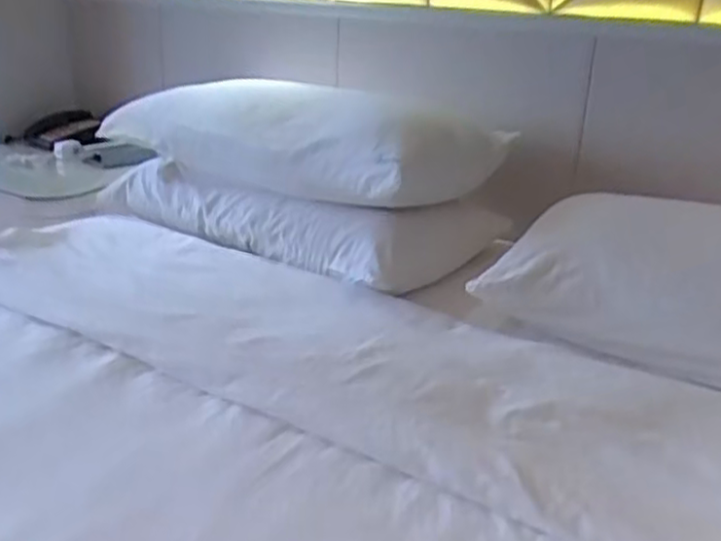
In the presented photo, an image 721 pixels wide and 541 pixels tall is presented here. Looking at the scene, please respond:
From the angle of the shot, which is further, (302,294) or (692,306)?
(302,294)

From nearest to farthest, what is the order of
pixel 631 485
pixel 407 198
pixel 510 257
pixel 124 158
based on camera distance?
pixel 631 485, pixel 510 257, pixel 407 198, pixel 124 158

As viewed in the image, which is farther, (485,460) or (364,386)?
(364,386)

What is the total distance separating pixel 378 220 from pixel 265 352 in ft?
1.306

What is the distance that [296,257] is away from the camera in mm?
1343

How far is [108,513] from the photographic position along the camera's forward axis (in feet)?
2.300

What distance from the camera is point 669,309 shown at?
104.2cm

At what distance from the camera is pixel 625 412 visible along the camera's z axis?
35.93 inches

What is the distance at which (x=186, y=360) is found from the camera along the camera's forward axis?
3.318 feet

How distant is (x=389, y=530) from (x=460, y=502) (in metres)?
0.095

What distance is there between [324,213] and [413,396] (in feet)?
1.690

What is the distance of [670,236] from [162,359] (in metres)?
0.798

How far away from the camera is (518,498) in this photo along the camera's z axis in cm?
76.3

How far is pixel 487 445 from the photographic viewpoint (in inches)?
32.52

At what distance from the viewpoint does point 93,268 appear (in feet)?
4.218

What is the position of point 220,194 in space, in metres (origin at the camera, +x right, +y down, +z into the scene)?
(-0.296, -0.161, 1.526)

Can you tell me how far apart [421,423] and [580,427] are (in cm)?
20.5

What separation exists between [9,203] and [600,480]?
1533 millimetres

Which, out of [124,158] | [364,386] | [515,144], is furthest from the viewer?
[124,158]

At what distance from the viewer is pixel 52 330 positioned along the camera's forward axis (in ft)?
3.603

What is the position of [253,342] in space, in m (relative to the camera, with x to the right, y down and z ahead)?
(-0.153, 0.102, 1.031)

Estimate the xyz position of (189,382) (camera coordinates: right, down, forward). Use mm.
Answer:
(-231, 151, 973)

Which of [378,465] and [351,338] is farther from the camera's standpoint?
[351,338]
